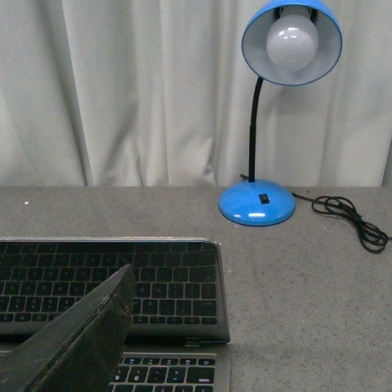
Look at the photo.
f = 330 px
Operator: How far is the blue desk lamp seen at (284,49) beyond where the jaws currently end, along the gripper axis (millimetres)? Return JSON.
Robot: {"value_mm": 330}
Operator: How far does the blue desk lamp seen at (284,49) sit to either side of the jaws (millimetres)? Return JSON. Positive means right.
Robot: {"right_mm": 47}
